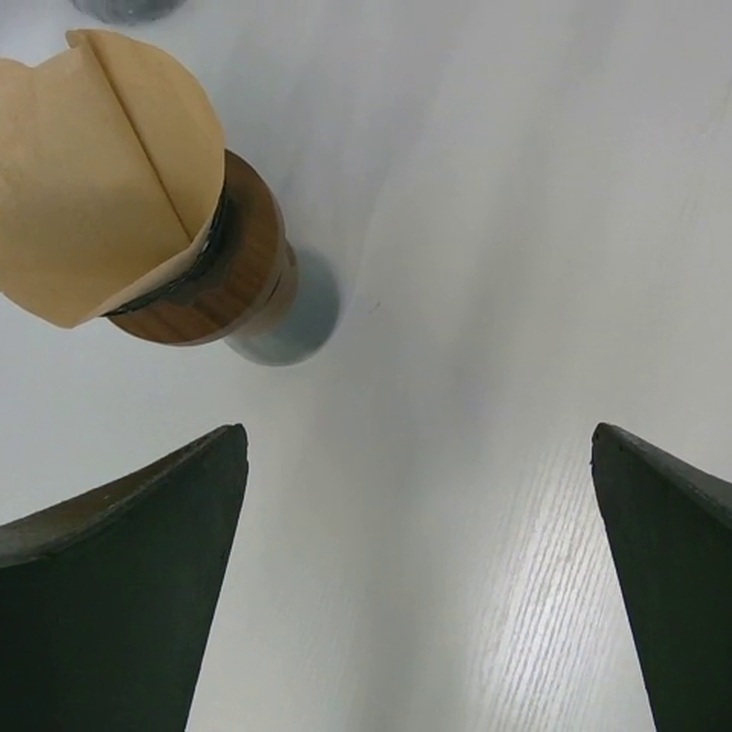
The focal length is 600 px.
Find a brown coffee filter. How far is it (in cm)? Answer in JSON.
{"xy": [87, 179], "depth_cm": 24.4}
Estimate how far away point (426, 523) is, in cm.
39.3
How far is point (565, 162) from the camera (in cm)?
40.9
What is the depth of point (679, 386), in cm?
38.5
